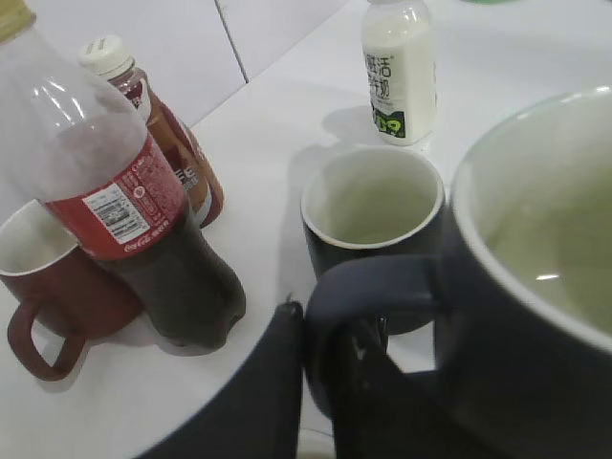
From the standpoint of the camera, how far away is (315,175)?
11.38 inches

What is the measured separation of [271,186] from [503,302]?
358 millimetres

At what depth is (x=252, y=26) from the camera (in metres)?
0.548

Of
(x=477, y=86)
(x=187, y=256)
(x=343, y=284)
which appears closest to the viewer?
(x=343, y=284)

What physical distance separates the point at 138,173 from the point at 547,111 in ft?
0.576

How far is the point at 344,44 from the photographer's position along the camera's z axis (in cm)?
57.1

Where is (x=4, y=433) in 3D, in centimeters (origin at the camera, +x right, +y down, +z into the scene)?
(-19.9, 14.5, 31.2)

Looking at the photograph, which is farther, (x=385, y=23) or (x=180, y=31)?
(x=180, y=31)

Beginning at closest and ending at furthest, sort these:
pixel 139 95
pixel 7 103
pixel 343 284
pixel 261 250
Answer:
pixel 343 284 → pixel 7 103 → pixel 139 95 → pixel 261 250

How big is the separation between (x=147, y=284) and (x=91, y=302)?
81 mm

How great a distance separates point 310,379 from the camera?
10.4 centimetres

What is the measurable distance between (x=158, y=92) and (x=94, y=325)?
256 millimetres

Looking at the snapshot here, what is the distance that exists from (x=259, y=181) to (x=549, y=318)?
0.378 m

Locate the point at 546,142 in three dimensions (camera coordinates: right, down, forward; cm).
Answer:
(5.3, -1.6, 10.4)

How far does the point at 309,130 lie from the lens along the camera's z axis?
1.538ft

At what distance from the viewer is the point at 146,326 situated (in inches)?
13.56

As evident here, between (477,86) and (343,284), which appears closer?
(343,284)

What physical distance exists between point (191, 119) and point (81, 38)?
14.2 centimetres

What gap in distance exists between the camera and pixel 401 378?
0.083 meters

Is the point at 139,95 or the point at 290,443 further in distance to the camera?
the point at 139,95

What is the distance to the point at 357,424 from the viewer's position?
0.227 feet

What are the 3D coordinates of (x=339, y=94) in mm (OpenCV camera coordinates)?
(36, -127, 500)

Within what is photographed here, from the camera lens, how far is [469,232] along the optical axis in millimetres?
79
